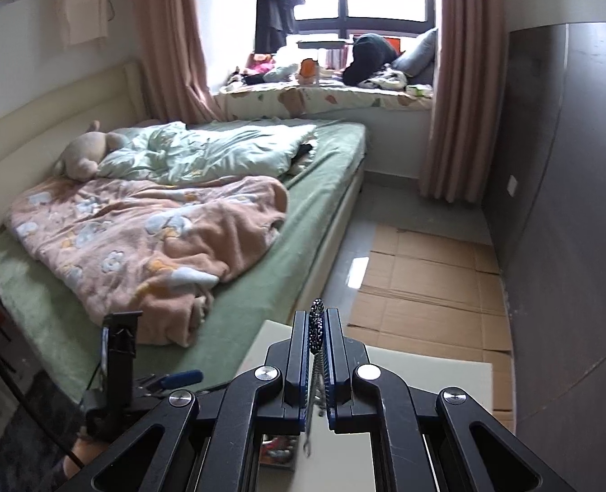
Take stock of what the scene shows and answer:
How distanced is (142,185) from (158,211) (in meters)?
0.33

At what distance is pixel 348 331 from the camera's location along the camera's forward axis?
3.268 feet

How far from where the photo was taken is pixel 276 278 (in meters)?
0.62

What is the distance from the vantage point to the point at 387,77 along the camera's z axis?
61.17 inches

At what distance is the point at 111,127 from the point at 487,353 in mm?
2821

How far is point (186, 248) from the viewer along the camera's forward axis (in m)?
0.59

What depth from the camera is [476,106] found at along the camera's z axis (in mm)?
1177

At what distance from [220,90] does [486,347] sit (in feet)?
7.63

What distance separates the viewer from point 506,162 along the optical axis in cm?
114.9

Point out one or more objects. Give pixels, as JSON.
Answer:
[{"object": "silver chain necklace", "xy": [317, 330]}]

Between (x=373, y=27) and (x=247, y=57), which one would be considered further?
(x=247, y=57)

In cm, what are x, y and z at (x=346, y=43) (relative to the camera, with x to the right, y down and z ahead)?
(26.4, -128.8, 140.7)

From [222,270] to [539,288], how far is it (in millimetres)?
1022

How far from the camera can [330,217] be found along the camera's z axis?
94.3 cm

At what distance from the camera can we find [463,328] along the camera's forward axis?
93.0cm

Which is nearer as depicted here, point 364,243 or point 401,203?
point 364,243

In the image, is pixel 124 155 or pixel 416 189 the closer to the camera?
pixel 124 155

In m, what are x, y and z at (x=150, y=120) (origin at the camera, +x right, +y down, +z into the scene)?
(-1.293, -1.048, 1.916)
